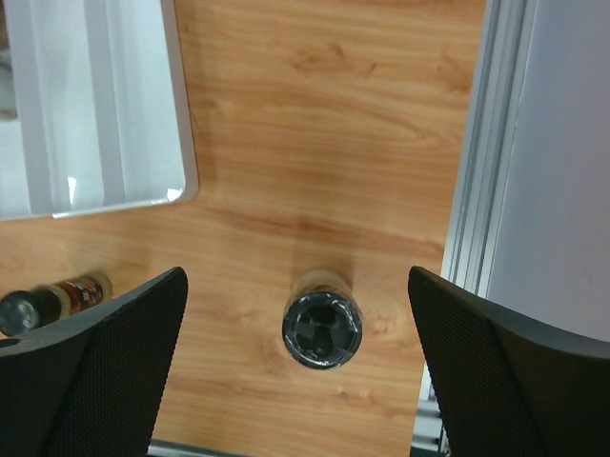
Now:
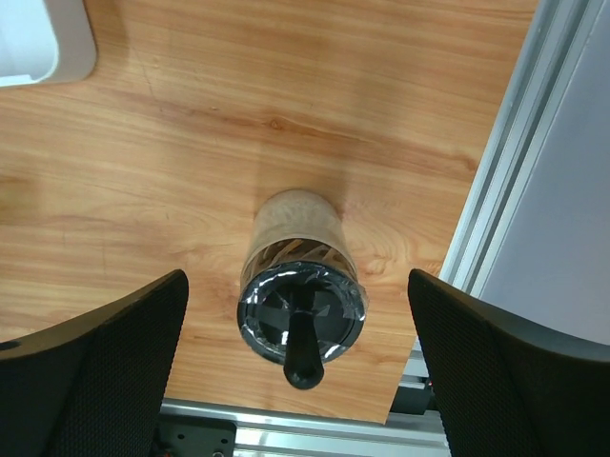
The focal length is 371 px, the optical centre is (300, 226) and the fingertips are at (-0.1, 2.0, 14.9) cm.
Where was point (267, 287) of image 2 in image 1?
[300, 307]
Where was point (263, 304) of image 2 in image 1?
[298, 321]
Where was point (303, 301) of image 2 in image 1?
[322, 318]
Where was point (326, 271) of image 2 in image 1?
[336, 298]
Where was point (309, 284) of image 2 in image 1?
[326, 306]
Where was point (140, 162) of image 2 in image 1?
[216, 252]
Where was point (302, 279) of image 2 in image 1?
[322, 302]
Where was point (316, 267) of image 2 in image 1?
[330, 295]
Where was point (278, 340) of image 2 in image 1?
[308, 347]
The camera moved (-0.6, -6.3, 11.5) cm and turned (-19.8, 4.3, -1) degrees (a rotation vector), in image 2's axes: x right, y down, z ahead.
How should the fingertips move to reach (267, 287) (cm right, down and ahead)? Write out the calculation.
Match in image 1: (300, 307)
Lens distortion: small
Corrected for the turn = (300, 307) rotated by (19.8, -4.3, 1) degrees = (272, 177)
Parallax in y = 177 − 287 = -110 px
Pixels from centre = 177 − 226 = -49 px
Depth = (focal length × move down − pixels from centre × move ahead) ÷ parallax = (371 × (-6.3) − (-49) × 11.5) ÷ (-110) = (-2337.3 − (-563.5)) ÷ (-110) = -1773.8 ÷ (-110) = 16.1 cm
Right of the camera = (x − centre x) × depth ÷ focal length = (267 − 300) × 16.1 ÷ 371 = -1.4 cm
Down from the camera = (y − centre y) × depth ÷ focal length = (287 − 226) × 16.1 ÷ 371 = 2.6 cm
Offset = (right, down, depth) − fingertips = (-1.4, 2.6, 16.1) − (-0.1, 2.0, 14.9) = (-1.3, 0.6, 1.2) cm
Would the fingertips close on that exact spot? maybe
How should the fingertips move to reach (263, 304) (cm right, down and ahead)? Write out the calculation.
Match in image 1: (298, 321)
Lens distortion: small
Corrected for the turn = (298, 321) rotated by (19.8, -4.3, 1) degrees = (270, 190)
Parallax in y = 190 − 304 = -114 px
Pixels from centre = 190 − 226 = -36 px
Depth = (focal length × move down − pixels from centre × move ahead) ÷ parallax = (371 × (-6.3) − (-36) × 11.5) ÷ (-114) = (-2337.3 − (-414)) ÷ (-114) = -1923.3 ÷ (-114) = 16.9 cm
Right of the camera = (x − centre x) × depth ÷ focal length = (263 − 300) × 16.9 ÷ 371 = -1.7 cm
Down from the camera = (y − centre y) × depth ÷ focal length = (304 − 226) × 16.9 ÷ 371 = 3.6 cm
Offset = (right, down, depth) − fingertips = (-1.7, 3.6, 16.9) − (-0.1, 2.0, 14.9) = (-1.6, 1.6, 2.0) cm
Would the fingertips close on that exact spot? no
